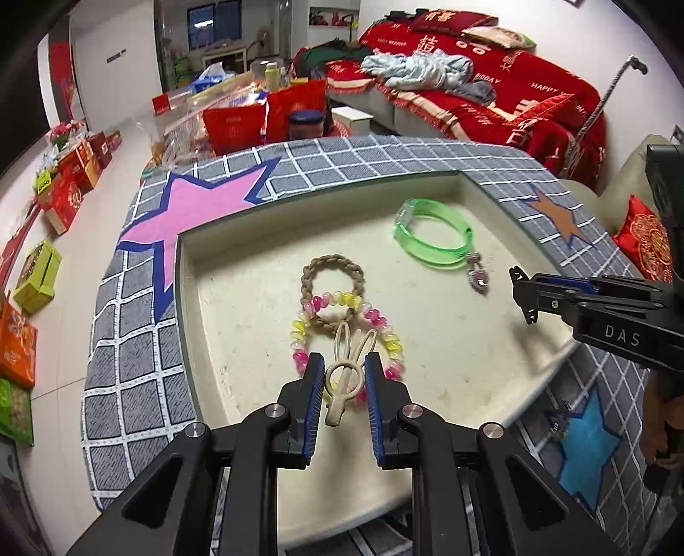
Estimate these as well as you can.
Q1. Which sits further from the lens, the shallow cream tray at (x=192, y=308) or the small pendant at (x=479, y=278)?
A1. The small pendant, I'd say.

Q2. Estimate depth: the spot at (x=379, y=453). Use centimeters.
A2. 6.4cm, roughly.

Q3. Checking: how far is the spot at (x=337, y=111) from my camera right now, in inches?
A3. Its depth is about 56.4in.

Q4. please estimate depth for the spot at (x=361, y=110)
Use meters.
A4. About 1.554m.

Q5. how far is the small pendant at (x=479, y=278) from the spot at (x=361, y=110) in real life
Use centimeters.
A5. 187.4cm or so.

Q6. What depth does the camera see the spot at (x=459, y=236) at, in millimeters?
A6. Its depth is about 233mm.

